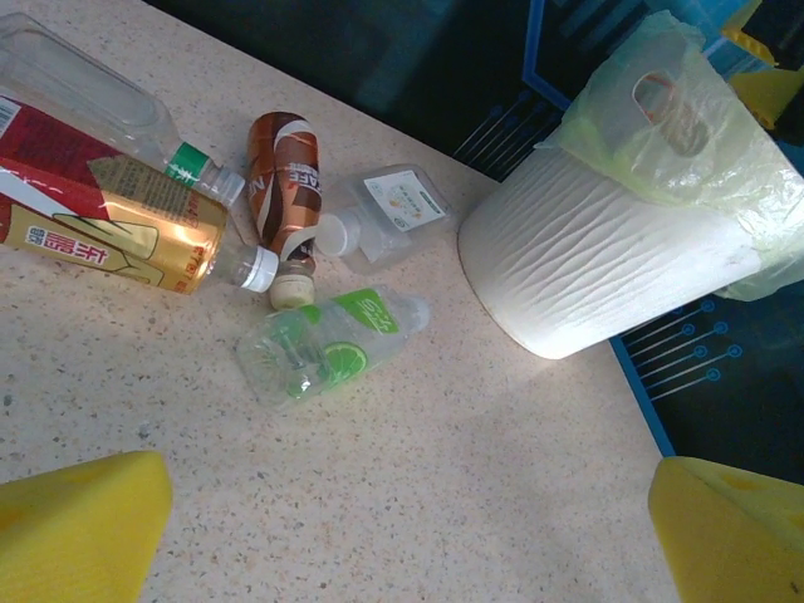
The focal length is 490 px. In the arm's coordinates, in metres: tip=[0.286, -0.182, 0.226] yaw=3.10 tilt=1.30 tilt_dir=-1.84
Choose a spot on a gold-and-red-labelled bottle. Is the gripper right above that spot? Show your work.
Gold-and-red-labelled bottle: at (82, 204)
Where the gripper would land: below the image
Gap right in the image ~ -0.095 m
Gap up in the image ~ 0.166 m
Image right, in the arm's axes = (cos(yaw), sin(yaw)) = (cos(3.10), sin(3.10)) = (-0.999, 0.042)
Image up, in the arm's axes = (-sin(yaw), cos(yaw)) = (-0.042, -0.999)
Move = gap right * image right + gap up * image up = -0.095 * (-0.999, 0.042) + 0.166 * (-0.042, -0.999) = (0.088, -0.170) m
Goal = tip + move = (0.286, -0.182) + (0.088, -0.170) = (0.374, -0.352) m
Length of the move = sqrt(0.088**2 + (-0.170)**2) = 0.191 m
Lined up (within 0.02 m)? 0.191 >= 0.02, so no
